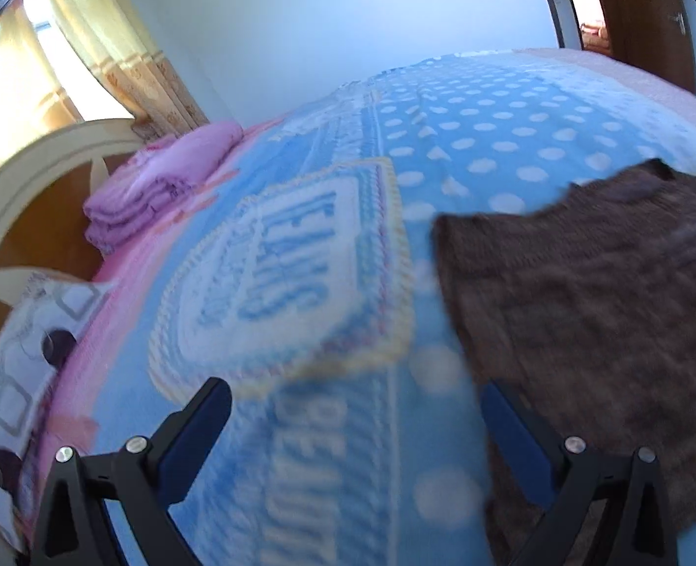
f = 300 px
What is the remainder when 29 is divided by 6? The remainder is 5.
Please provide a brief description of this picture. A two-jawed gripper is positioned over a bed with a patterned cover, on which a piece of dark fabric and some folded bedding are lying.
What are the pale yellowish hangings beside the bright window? They are curtains.
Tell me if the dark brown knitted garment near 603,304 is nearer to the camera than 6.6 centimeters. Nope
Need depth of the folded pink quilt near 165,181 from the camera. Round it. 66 centimeters
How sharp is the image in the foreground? Somewhat blurred
